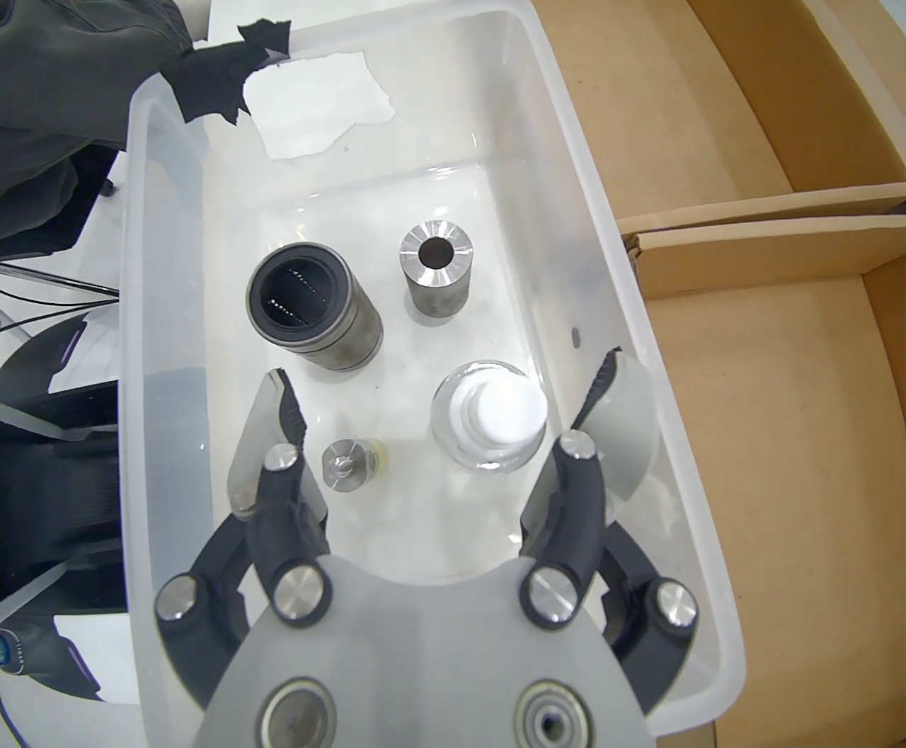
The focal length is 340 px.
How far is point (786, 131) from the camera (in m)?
0.216
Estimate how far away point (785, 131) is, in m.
0.217
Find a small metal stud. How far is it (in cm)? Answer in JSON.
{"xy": [347, 463], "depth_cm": 16.3}
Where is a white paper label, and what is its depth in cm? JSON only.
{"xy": [318, 106], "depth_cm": 18.3}
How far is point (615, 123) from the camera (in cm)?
24.1
